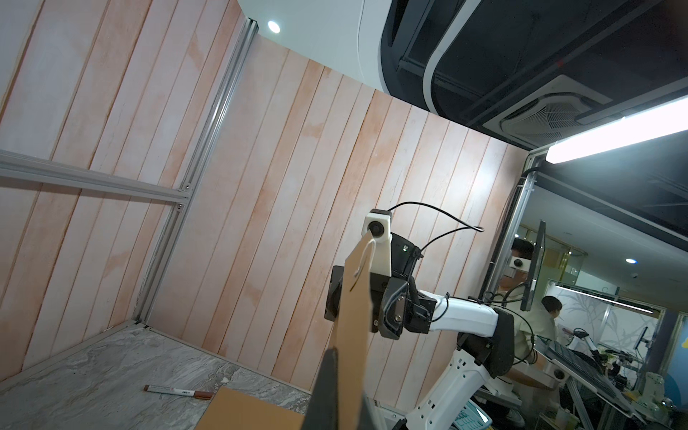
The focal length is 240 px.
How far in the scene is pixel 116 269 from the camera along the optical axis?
2.035 feet

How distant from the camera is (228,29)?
28.00 inches

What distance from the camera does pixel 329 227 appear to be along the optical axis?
810 mm

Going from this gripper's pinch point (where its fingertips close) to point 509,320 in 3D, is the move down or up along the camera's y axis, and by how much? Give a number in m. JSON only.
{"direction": "down", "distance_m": 0.143}

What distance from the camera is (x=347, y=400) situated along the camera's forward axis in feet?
0.221

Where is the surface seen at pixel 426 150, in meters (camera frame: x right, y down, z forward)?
(0.306, -0.224, 0.832)

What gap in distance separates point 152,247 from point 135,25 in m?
0.522

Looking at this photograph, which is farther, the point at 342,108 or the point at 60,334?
the point at 342,108

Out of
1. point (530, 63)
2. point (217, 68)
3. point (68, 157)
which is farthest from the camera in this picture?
point (530, 63)

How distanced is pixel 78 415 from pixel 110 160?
0.451 meters

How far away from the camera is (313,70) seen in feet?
2.672

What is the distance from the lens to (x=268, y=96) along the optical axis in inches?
31.50

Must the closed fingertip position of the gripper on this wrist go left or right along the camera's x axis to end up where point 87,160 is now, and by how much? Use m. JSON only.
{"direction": "left", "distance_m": 0.489}

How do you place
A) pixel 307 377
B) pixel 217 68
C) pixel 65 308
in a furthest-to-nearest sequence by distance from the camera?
pixel 307 377, pixel 217 68, pixel 65 308

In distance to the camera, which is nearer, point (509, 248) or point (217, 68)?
point (217, 68)

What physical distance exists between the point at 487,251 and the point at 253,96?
0.932 m

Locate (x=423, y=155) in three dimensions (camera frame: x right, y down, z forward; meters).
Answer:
(0.295, -0.208, 0.832)

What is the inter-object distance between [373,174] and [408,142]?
0.530 feet

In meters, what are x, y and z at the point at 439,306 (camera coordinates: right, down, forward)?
(0.184, 0.145, 0.433)

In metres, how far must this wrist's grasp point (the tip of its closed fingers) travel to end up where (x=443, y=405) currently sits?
0.539

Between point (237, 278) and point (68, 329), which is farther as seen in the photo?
point (237, 278)

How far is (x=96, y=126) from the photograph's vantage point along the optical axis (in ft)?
1.528

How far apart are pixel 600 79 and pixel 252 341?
2762 millimetres

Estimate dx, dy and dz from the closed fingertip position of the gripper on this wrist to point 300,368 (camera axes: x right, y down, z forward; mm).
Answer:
(-120, 401, 689)

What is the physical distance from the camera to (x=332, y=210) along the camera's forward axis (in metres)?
0.812

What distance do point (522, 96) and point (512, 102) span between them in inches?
4.59

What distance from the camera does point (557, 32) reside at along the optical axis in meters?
2.141
